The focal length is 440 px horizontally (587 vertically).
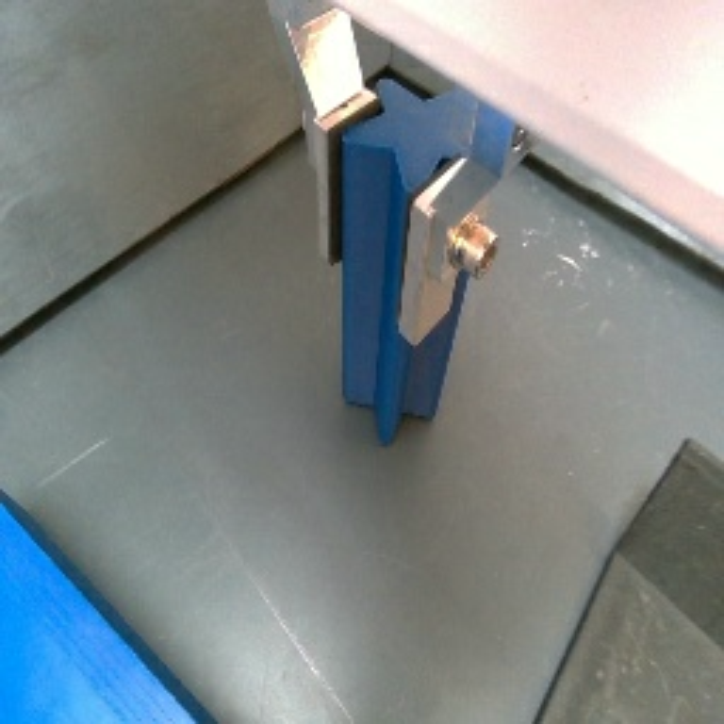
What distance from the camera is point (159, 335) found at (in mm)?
222

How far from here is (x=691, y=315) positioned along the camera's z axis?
9.13 inches

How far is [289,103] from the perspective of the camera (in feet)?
0.953

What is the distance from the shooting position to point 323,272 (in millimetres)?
243

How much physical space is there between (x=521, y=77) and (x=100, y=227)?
23.2 cm

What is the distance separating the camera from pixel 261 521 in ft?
0.587

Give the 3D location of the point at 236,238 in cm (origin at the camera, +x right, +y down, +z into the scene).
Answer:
(-6.8, -5.5, 25.6)

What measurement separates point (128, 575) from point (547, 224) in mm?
255

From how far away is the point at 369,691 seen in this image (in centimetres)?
15.1

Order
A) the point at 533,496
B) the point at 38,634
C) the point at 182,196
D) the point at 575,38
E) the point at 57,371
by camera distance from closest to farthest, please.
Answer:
the point at 575,38 < the point at 38,634 < the point at 533,496 < the point at 57,371 < the point at 182,196

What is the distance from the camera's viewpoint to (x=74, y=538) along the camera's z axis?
6.89 inches

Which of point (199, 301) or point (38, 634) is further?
point (199, 301)

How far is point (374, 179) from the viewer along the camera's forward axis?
0.139 meters

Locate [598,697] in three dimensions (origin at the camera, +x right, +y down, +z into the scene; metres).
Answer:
(0.081, 0.083, 0.145)

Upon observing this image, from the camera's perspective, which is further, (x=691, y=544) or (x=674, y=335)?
(x=674, y=335)

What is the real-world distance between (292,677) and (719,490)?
15.4 centimetres

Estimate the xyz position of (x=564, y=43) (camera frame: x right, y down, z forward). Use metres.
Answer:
(0.031, -0.035, 0.064)

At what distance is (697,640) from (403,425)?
0.393ft

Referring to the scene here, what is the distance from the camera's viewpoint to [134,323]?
0.226 metres

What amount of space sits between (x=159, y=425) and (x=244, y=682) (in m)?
0.092

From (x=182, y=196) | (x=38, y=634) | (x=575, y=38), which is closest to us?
(x=575, y=38)

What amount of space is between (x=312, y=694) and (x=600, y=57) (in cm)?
15.5

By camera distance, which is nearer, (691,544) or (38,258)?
(691,544)
